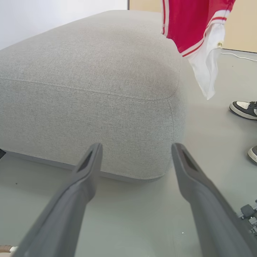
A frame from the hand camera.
> depth of the spot at pixel (x=38, y=29)
I need it in cm.
67.2
> Now find how far the seat at (x=72, y=78) is from the spot at pixel (x=38, y=29). I need it in cm.
47.3
> Estimate, in the real 3D scene, the distance from the spot at pixel (x=192, y=140) to the spot at pixel (x=53, y=19). I need it in cm.
77.2
> Can you tell how far the seat at (x=72, y=78) is from the camera in cm?
36.2
> Please determine how far apart the spot at pixel (x=141, y=82) and the spot at pixel (x=252, y=69) are. I need it in cm.
138.3
> Compute the depth of the spot at pixel (x=141, y=82) in camera coordinates. I need it in cm.
35.0
> How far does the camera sit from the spot at pixel (x=65, y=32) in cm?
54.6
